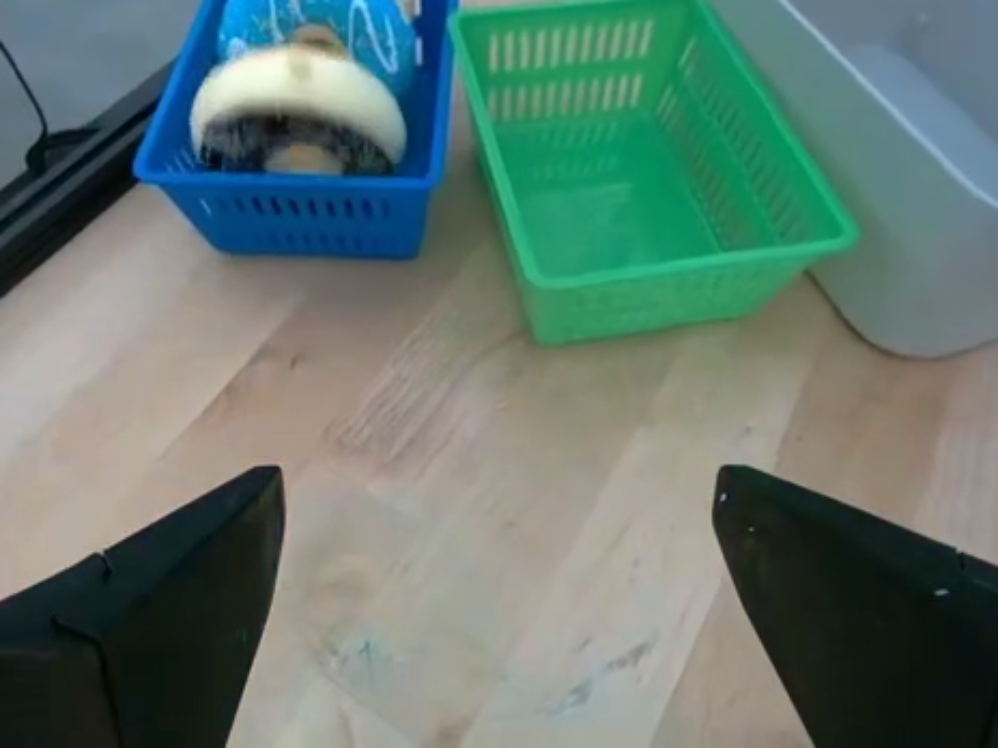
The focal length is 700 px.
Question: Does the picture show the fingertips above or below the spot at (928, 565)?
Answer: above

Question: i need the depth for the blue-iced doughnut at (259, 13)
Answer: 27.8 centimeters

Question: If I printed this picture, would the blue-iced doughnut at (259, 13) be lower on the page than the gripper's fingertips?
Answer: no

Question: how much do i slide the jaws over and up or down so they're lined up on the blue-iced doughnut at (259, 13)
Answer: 8.1 centimeters to the left; 9.4 centimeters up

